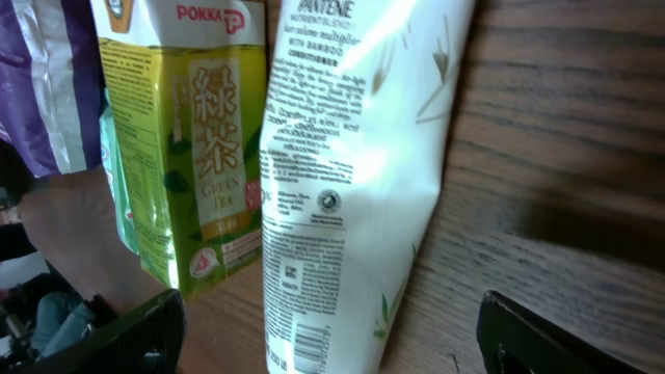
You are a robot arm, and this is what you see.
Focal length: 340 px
Compared with the fingertips, the packet near 366,71 sits off to the side by 1.1 cm right.
To aim directly at the packet near 366,71, the end effector must shift, in its own camera frame, up.
To be level with the packet near 366,71, the gripper must still advance 3.2 cm.
